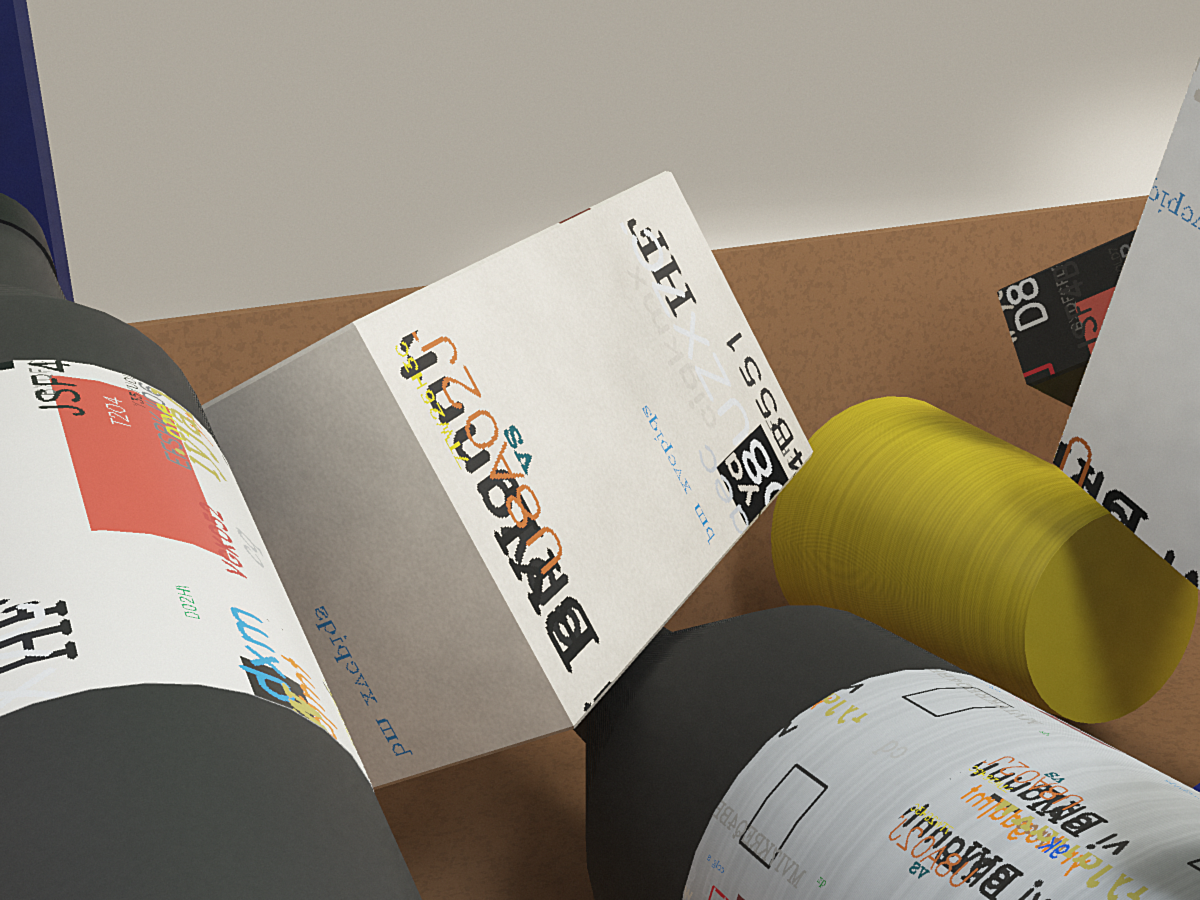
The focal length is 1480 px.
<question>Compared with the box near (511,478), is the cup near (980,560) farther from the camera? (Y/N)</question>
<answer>Y</answer>
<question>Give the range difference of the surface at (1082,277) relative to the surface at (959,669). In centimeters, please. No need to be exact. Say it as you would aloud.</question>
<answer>thirteen centimetres</answer>
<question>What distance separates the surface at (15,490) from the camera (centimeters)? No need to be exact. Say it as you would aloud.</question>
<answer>seventeen centimetres</answer>
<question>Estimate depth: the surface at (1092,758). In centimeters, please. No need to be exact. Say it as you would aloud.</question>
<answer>twenty centimetres</answer>
